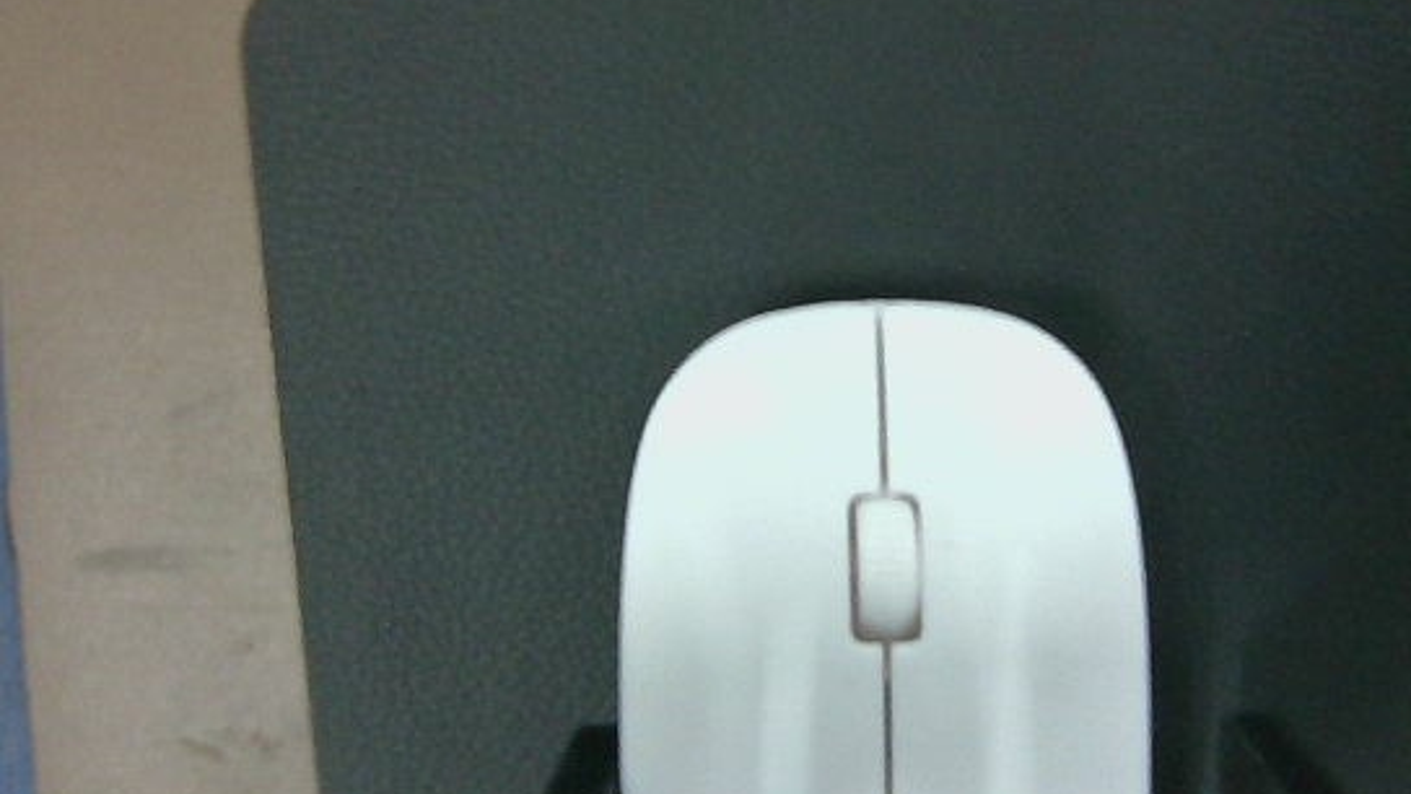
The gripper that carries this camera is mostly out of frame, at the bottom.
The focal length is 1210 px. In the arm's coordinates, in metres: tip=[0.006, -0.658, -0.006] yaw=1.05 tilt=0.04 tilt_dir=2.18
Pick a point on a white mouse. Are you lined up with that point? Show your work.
White mouse: pixel (885, 709)
Going straight down, the gripper lands at: (924, 766)
Error right in the picture ≈ -0.006 m
Error up in the picture ≈ 0.020 m
Picture right, in the arm's axes = (cos(yaw), sin(yaw)) = (cos(1.05), sin(1.05)) = (0.498, 0.867)
Picture up, in the arm's axes = (-sin(yaw), cos(yaw)) = (-0.867, 0.498)
Move = error right × picture right + error up × picture up = -0.006 × (0.498, 0.867) + 0.020 × (-0.867, 0.498) = (-0.020, 0.005) m
Goal = tip + move = (0.006, -0.658) + (-0.020, 0.005) = (-0.014, -0.653) m
Length of the move = √((-0.020)² + 0.005²) = 0.021 m
Lined up (within 0.02 m)? 0.021 ≥ 0.02, so no
